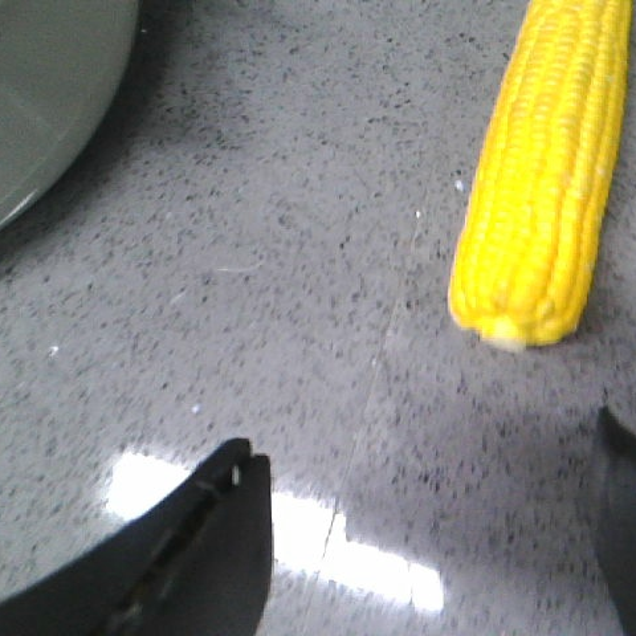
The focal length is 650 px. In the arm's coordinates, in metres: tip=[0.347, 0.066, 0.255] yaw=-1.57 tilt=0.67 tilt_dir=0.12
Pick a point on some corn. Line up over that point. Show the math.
Corn: at (526, 255)
Going straight down, the gripper lands at: (462, 496)
Gap right in the image ≈ 0.026 m
Gap up in the image ≈ 0.075 m
Image right, in the arm's axes = (cos(yaw), sin(yaw)) = (cos(-1.57), sin(-1.57)) = (0.001, -1.000)
Image up, in the arm's axes = (-sin(yaw), cos(yaw)) = (1.000, 0.001)
Move = gap right × image right + gap up × image up = 0.026 × (0.001, -1.000) + 0.075 × (1.000, 0.001) = (0.075, -0.026) m
New position = tip + move = (0.347, 0.066) + (0.075, -0.026) = (0.422, 0.040) m
Length of the move = √(0.075² + (-0.026)²) = 0.079 m
Lined up before moving (within 0.02 m)? 0.079 ≥ 0.02, so no
